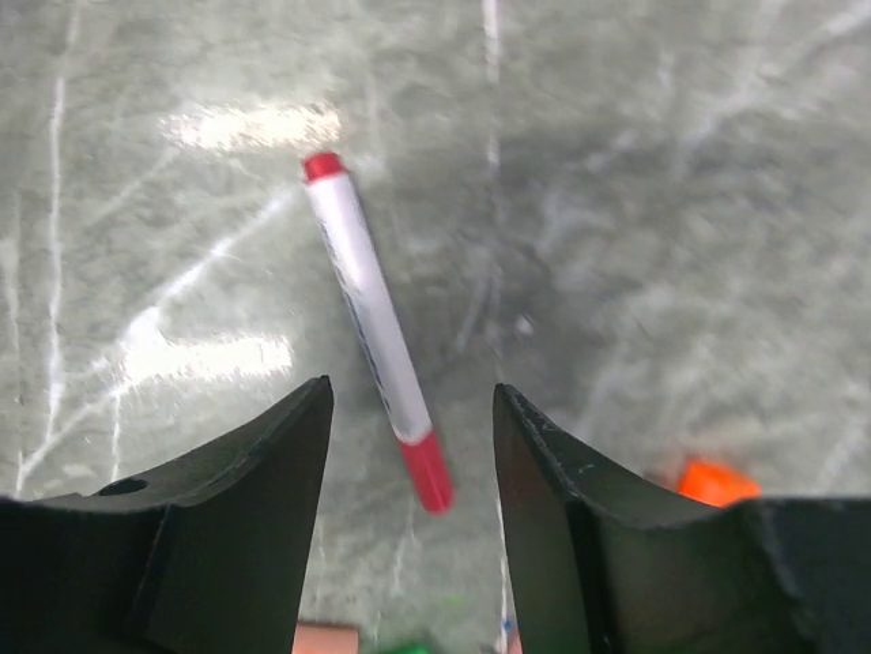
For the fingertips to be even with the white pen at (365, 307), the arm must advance 26 mm.
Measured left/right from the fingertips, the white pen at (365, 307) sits 15 mm to the left.
